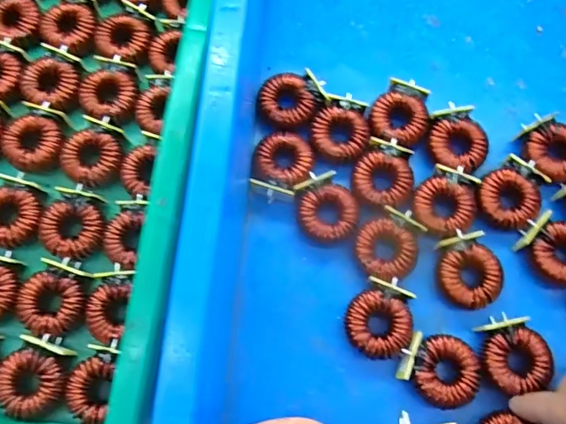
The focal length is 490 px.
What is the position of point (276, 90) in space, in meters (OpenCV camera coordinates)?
(-0.004, -0.075, 0.302)

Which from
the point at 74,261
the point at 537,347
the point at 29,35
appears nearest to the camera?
the point at 537,347

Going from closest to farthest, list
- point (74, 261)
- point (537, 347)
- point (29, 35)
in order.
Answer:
point (537, 347) → point (74, 261) → point (29, 35)

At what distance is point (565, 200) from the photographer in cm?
29.1

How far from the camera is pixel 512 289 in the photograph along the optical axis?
0.283m

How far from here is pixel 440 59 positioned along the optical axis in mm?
327

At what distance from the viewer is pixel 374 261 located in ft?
0.894

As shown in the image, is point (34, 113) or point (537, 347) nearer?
point (537, 347)

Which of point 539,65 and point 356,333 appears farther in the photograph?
point 539,65

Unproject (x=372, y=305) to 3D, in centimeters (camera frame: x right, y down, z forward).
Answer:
(4.8, 5.1, 26.5)

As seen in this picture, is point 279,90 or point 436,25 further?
point 436,25

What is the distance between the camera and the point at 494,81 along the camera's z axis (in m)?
0.321

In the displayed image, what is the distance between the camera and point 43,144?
0.296 meters

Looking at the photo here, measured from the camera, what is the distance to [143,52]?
1.042 feet

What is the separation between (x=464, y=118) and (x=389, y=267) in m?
0.105

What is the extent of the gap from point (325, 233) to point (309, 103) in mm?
83

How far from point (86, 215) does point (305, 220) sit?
0.415 ft

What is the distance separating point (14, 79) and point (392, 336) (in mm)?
276

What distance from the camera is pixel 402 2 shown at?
34.1 centimetres

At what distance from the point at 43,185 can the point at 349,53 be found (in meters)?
0.214

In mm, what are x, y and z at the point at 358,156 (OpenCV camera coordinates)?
(45, -33, 293)

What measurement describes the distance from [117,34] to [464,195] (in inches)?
9.43

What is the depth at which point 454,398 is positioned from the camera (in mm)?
250
